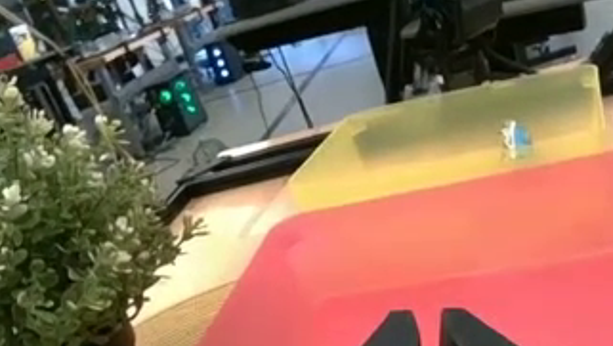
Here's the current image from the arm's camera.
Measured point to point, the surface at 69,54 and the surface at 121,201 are 422.2 centimeters apart.
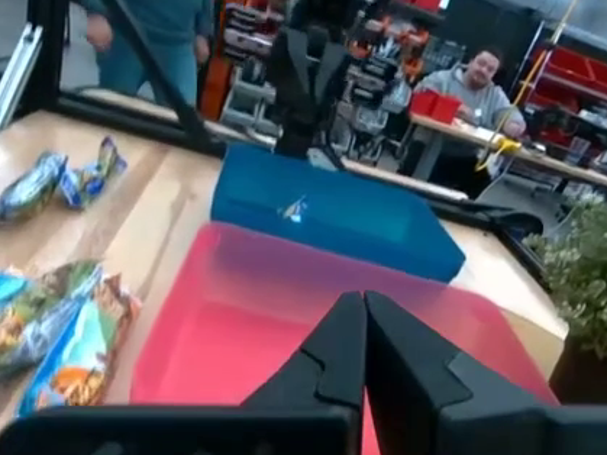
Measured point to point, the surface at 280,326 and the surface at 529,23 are 407.1 centimeters apart.
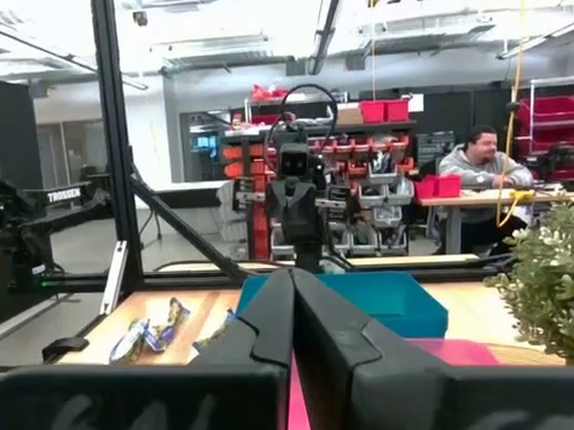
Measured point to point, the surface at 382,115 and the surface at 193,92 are 293.8 centimeters apart.
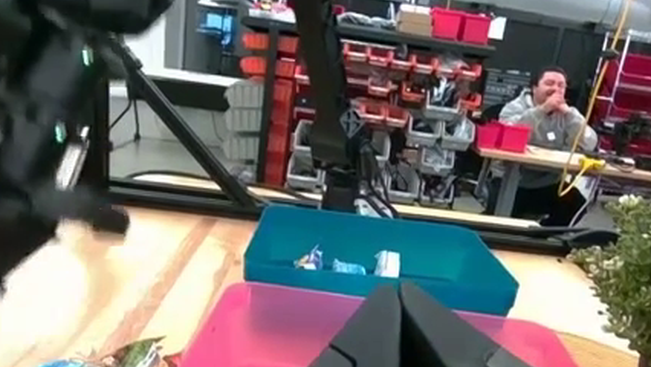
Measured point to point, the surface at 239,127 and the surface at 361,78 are 74.8 centimeters apart.
